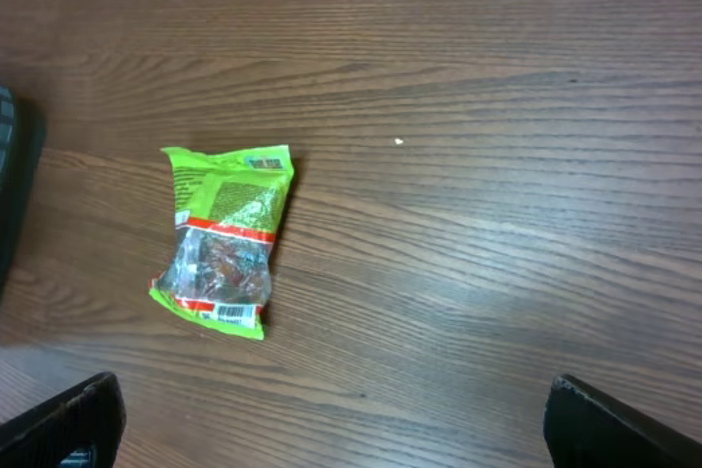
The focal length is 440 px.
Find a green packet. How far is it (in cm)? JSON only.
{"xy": [232, 185], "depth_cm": 40.0}
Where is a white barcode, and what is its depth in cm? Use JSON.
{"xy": [232, 313], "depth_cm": 40.0}
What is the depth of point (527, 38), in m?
0.338
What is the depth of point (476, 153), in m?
0.347
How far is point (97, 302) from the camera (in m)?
0.504
